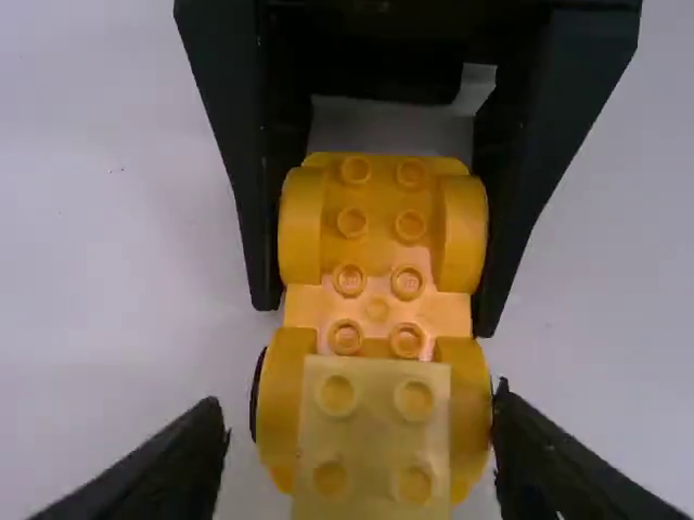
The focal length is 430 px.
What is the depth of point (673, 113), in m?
0.156
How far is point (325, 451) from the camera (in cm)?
8.6
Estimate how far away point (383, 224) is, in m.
0.115
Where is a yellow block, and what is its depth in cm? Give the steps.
Location: (372, 455)
Endpoints: (299, 437), (448, 437)
Apparent span = 448 - 299 = 149 px
Actual span ≈ 3.0 cm
Depth = focal length * actual span / apparent span = 430 * 3.0 / 149 = 8.7 cm
